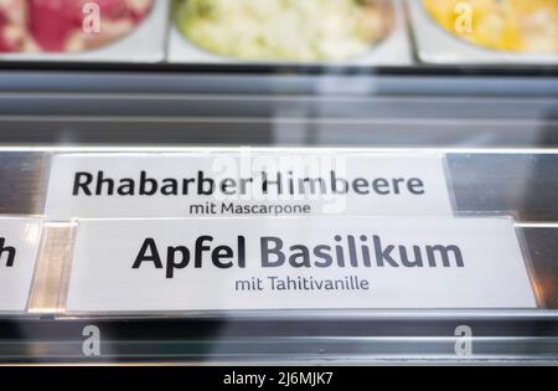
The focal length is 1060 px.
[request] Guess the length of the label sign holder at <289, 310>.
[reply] 153 mm
